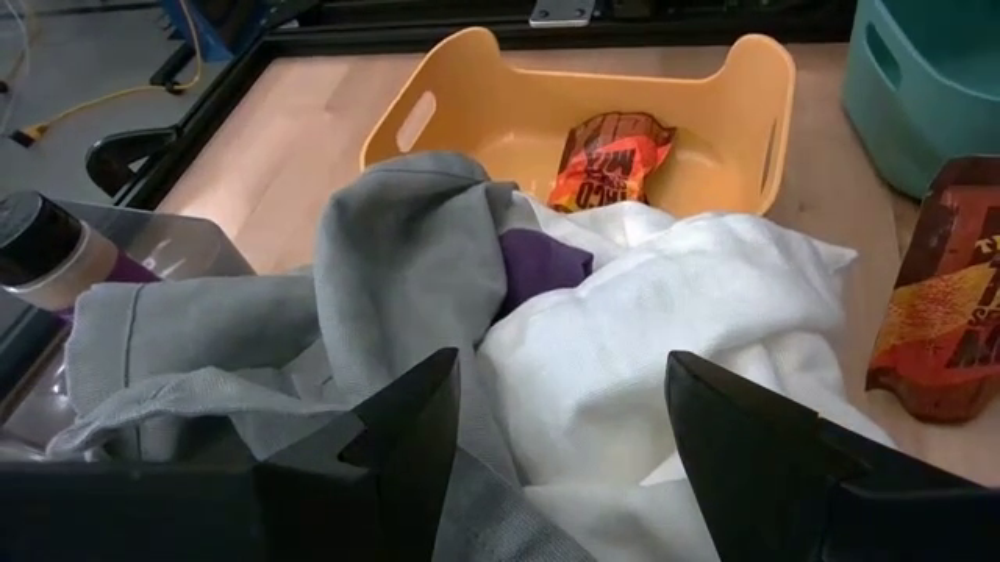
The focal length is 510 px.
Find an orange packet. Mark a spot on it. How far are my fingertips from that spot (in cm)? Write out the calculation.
Where the fingertips would meet: at (551, 373), depth ≈ 11.0 cm
Orange packet: at (614, 156), depth ≈ 30.3 cm
Forward = object depth - fingertip depth = 30.3 - 11.0 = 19.3 cm
Right of the fingertips ≈ 5.6 cm
Down from the fingertips ≈ -9.6 cm
Distance = √(forward² + right² + down²) = √(19.3² + 5.6² + (-9.6)²) = 22.3 cm
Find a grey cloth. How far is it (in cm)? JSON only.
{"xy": [375, 267], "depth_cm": 17.6}
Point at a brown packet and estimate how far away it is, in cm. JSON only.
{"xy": [946, 297], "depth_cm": 17.6}
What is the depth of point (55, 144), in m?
2.147
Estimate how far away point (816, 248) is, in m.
0.188
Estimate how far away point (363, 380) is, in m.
0.142
